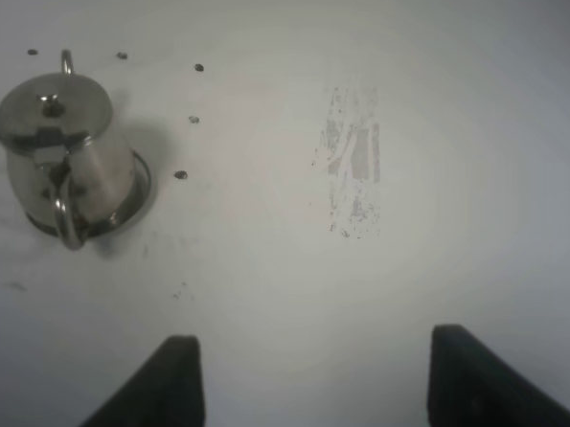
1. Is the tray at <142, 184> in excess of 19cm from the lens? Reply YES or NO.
YES
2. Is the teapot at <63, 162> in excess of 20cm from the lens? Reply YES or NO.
YES
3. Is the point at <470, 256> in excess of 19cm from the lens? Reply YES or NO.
YES
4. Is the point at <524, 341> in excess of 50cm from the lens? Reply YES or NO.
NO
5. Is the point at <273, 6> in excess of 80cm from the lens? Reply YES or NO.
NO
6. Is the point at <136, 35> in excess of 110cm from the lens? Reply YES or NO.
NO
